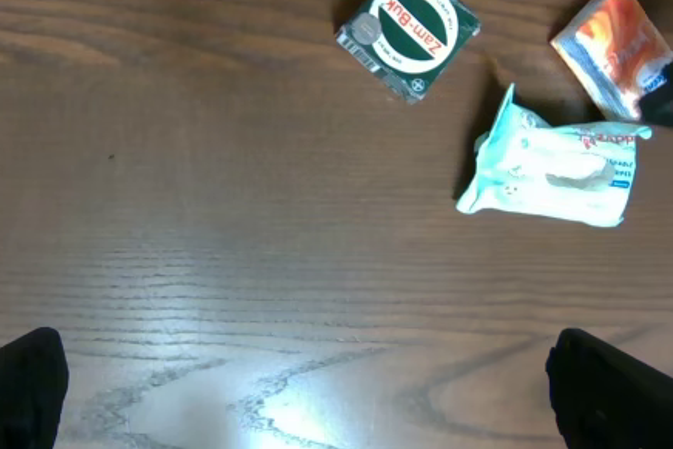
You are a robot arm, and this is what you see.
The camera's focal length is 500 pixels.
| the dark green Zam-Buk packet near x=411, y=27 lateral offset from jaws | Right 64 mm |
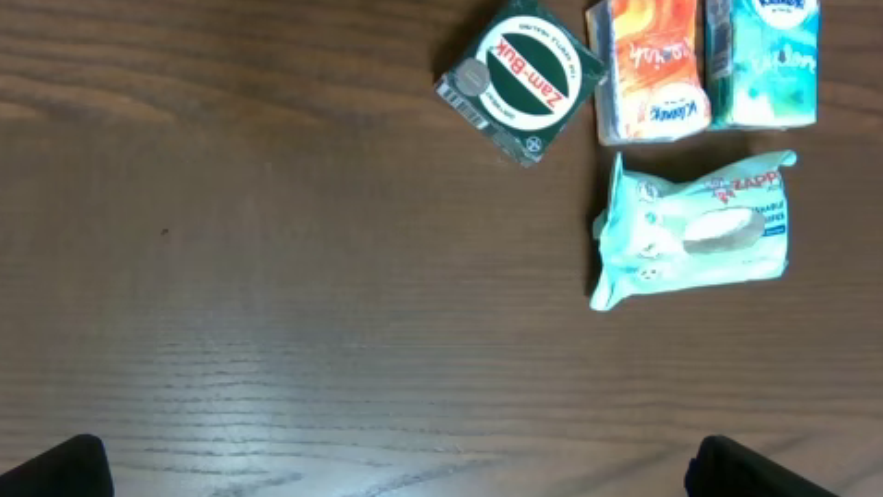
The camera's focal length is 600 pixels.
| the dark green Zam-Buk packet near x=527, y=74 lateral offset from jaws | Right 66 mm |
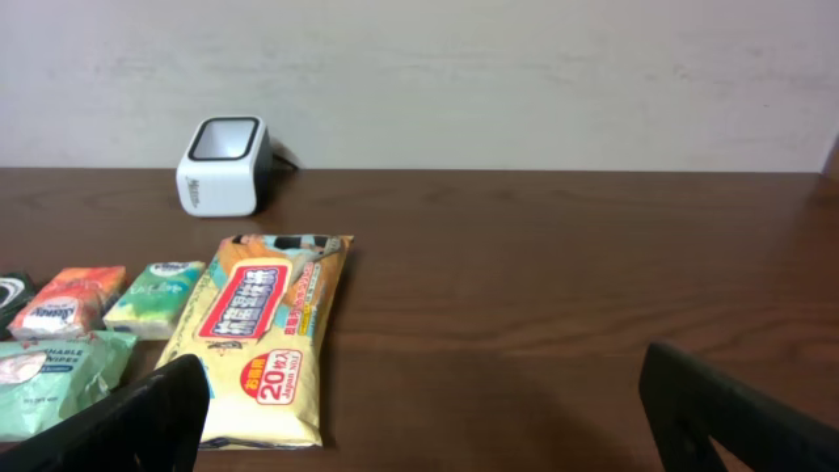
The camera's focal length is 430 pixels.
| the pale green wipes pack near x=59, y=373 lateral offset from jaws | Left 218 mm |
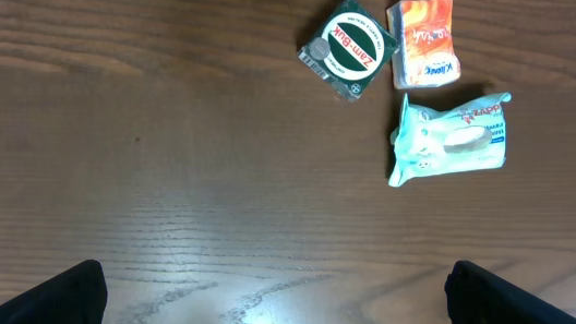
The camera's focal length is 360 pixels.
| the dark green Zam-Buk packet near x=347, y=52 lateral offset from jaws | Right 62 mm |
